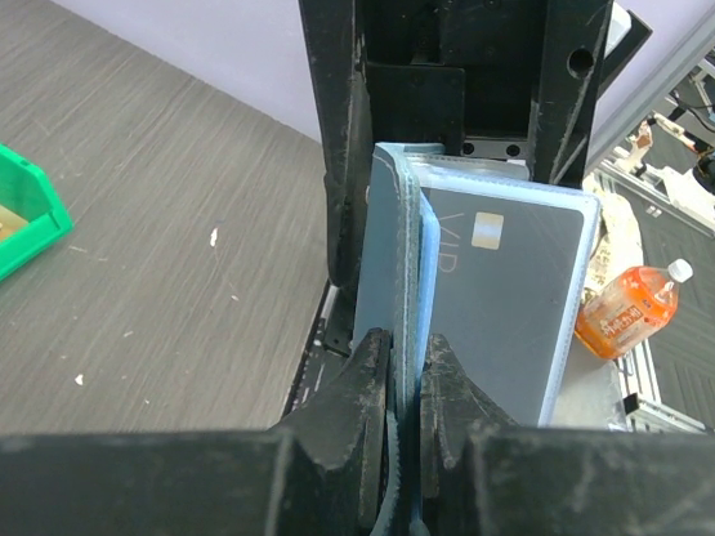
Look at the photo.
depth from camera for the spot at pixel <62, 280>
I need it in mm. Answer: 592mm or so.
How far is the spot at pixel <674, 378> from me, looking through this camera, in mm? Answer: 2465mm or so.
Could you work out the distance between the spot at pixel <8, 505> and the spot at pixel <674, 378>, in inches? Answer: I get 114.3in.
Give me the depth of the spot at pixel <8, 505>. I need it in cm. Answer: I'd say 3.3cm.
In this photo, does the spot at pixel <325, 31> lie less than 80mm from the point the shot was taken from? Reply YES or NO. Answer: NO
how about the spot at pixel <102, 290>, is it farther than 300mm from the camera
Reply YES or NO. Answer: YES
